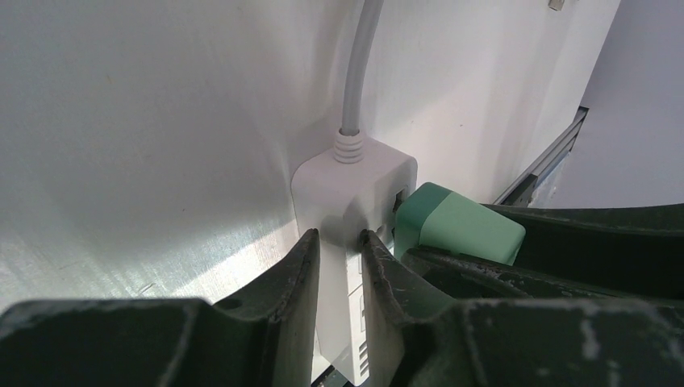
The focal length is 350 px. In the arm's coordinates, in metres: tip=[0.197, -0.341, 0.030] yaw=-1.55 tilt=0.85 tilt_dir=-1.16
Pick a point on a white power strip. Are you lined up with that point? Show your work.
White power strip: pixel (348, 195)
Spot straight below the gripper: (340, 236)
Offset right in the image ≈ -0.002 m
Offset up in the image ≈ 0.024 m
Image right, in the arm's axes = (cos(yaw), sin(yaw)) = (cos(-1.55), sin(-1.55)) = (0.021, -1.000)
Image up, in the arm's axes = (-sin(yaw), cos(yaw)) = (1.000, 0.021)
Move = offset right × image right + offset up × image up = -0.002 × (0.021, -1.000) + 0.024 × (1.000, 0.021) = (0.024, 0.003) m
Goal = tip + move = (0.197, -0.341) + (0.024, 0.003) = (0.221, -0.338) m
Distance to move = √(0.024² + 0.003²) = 0.024 m
Lined up (within 0.02 m)? 0.024 ≥ 0.02, so no
